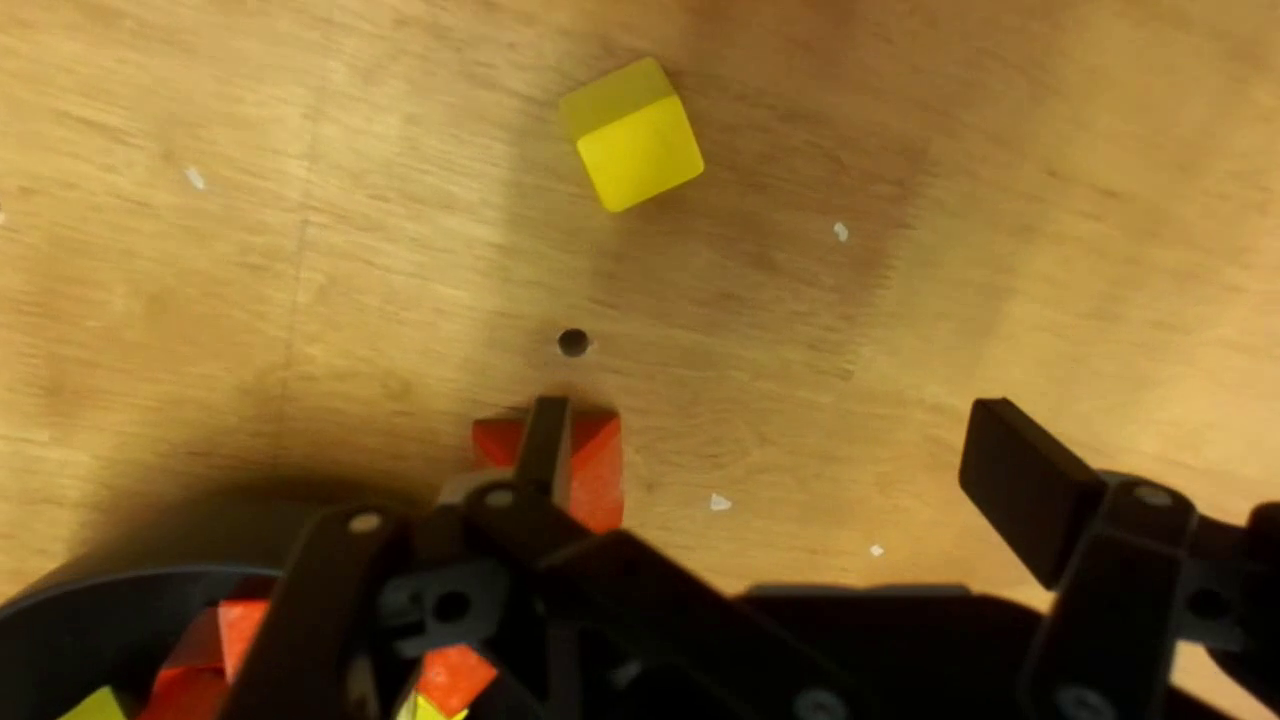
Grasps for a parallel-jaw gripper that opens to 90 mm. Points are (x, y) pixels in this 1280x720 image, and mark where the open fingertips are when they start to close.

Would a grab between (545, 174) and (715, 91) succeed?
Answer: Yes

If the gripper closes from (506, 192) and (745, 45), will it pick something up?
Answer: Yes

